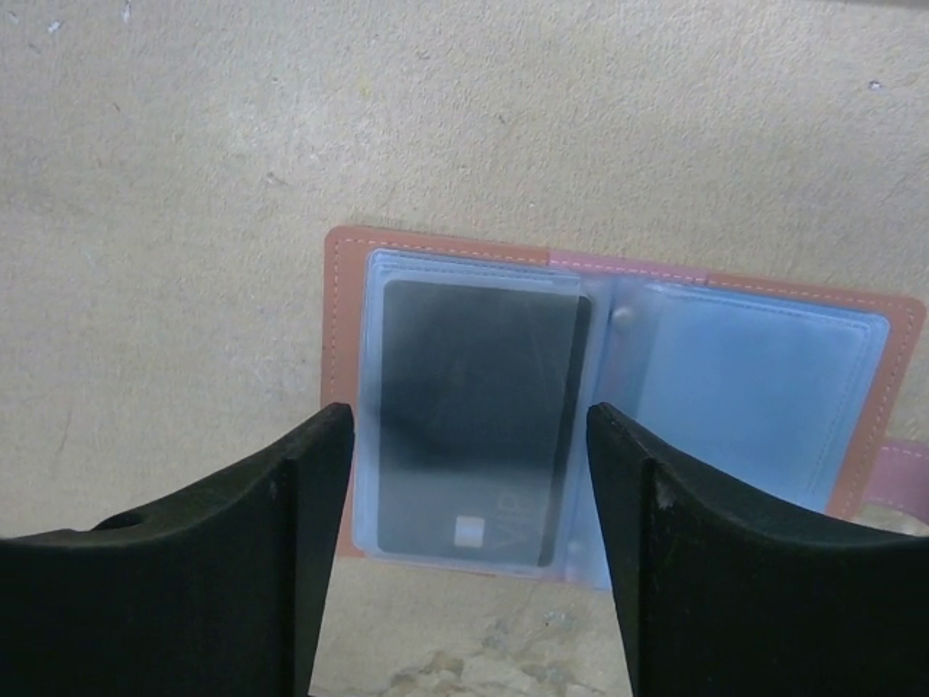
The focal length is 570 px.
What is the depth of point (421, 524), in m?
0.176
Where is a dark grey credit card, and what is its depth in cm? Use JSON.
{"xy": [482, 363], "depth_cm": 15.8}
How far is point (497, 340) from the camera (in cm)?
15.6
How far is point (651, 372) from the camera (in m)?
0.156
